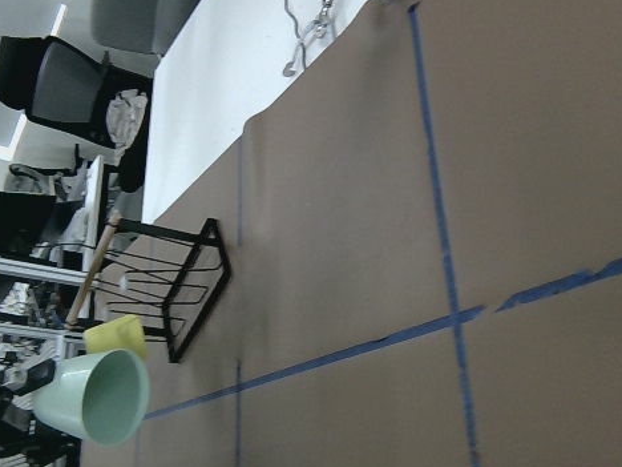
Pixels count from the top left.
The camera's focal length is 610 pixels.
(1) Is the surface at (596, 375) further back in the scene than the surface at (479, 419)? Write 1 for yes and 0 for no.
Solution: 0
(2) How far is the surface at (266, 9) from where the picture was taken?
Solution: 1266 millimeters
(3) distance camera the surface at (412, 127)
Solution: 624 millimeters
